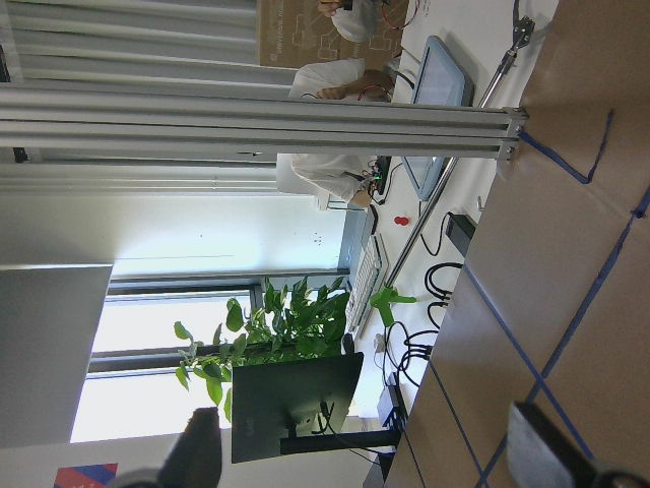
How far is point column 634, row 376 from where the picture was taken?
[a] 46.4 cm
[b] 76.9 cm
[a] 46.4 cm

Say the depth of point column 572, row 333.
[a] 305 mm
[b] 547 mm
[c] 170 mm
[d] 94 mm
[b] 547 mm

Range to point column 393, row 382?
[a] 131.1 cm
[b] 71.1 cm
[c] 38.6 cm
[a] 131.1 cm

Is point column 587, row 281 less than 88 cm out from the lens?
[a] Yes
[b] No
[a] Yes

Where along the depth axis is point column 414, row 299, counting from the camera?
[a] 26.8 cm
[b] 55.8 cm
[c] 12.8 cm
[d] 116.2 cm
[d] 116.2 cm

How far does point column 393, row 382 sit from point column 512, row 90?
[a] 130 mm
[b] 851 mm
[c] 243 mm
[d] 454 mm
[b] 851 mm

